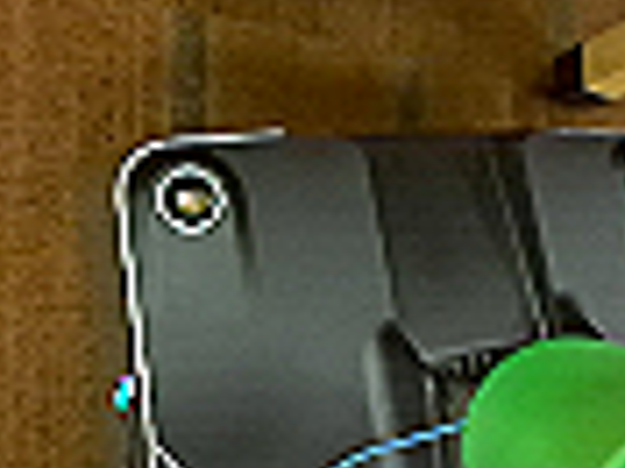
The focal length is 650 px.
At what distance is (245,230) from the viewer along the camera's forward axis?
0.551 metres

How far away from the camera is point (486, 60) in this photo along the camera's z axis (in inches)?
40.47

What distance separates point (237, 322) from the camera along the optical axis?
53.3 centimetres

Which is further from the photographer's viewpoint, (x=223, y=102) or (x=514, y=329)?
(x=223, y=102)

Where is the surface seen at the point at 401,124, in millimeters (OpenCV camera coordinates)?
(133, -163, 958)

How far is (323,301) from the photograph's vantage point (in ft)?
1.829

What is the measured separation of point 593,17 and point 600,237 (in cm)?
60.9

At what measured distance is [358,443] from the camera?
1.752ft

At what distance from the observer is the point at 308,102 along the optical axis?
2.973 feet

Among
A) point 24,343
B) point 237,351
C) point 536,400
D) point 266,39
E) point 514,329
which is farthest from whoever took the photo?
point 266,39

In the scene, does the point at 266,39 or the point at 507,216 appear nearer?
the point at 507,216

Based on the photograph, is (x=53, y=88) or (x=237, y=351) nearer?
(x=237, y=351)

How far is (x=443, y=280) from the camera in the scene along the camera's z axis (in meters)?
0.640

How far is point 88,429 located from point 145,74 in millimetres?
431

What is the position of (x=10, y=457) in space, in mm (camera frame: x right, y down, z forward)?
(-331, 249, 740)

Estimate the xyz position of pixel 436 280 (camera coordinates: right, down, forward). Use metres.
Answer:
(0.126, 0.047, 0.638)

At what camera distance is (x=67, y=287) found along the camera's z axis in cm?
77.7

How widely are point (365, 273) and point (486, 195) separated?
19.6cm

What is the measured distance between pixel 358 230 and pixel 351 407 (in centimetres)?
15.8

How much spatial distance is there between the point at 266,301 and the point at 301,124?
41.1 centimetres

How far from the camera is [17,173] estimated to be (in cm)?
77.4

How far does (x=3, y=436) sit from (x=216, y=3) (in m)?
0.582

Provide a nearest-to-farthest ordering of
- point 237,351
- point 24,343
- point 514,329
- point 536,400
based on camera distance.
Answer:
point 536,400, point 237,351, point 514,329, point 24,343
